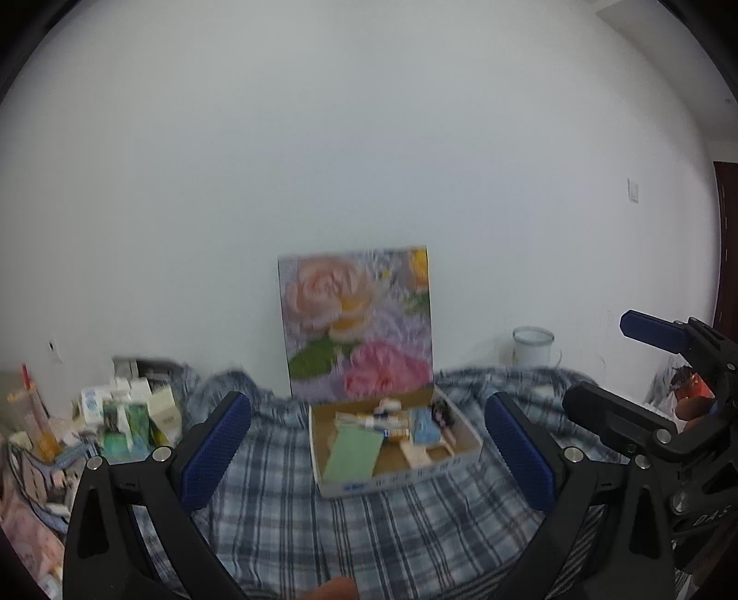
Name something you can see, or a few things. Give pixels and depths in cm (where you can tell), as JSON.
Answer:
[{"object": "green cloth", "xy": [353, 455], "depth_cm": 36.3}, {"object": "shallow cardboard box", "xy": [471, 450], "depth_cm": 34.1}, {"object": "flower painting", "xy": [358, 323], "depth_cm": 54.7}, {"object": "clear cup", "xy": [533, 346]}, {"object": "blue plaid cloth", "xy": [286, 517], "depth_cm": 27.8}]

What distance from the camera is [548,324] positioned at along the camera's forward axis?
2.247ft

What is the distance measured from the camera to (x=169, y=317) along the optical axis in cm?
51.9

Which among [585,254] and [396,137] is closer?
[396,137]

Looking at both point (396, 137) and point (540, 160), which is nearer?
point (396, 137)

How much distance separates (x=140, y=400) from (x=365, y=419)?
1.361ft

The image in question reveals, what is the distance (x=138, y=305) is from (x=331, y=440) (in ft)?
1.747

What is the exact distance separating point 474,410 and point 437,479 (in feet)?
0.595

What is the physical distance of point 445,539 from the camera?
235 millimetres

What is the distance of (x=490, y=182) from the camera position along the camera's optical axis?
1.877ft

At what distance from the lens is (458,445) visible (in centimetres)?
39.7

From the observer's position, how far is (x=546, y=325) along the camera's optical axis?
68.4cm

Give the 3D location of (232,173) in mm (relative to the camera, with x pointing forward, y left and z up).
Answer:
(484, 281, 281)

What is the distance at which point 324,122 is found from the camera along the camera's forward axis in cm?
48.9

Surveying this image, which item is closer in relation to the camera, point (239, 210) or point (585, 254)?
point (239, 210)

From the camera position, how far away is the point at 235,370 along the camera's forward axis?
1.703 ft

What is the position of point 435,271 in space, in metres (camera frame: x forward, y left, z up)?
(0.596, -0.143, 0.084)

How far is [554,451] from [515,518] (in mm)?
299
